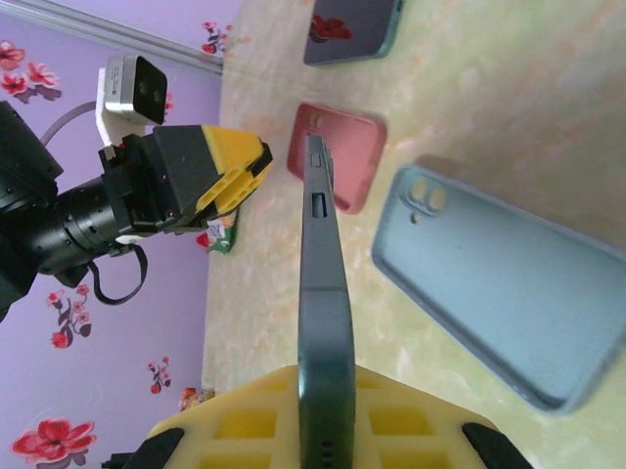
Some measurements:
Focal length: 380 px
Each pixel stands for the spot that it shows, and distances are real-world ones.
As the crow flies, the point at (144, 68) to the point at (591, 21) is 26.8 cm.
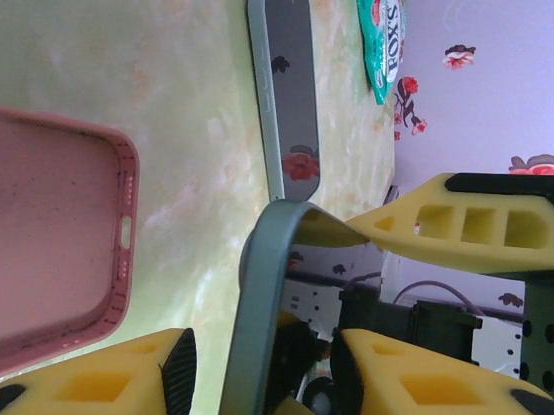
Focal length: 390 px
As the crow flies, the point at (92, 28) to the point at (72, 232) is 7.1 cm.
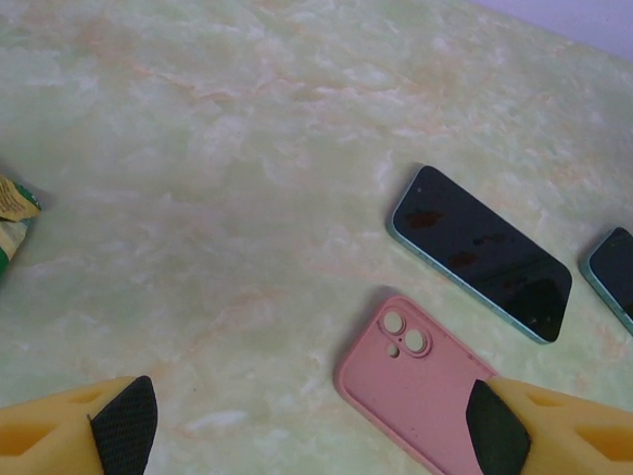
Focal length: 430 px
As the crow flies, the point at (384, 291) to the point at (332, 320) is 4.3 cm.
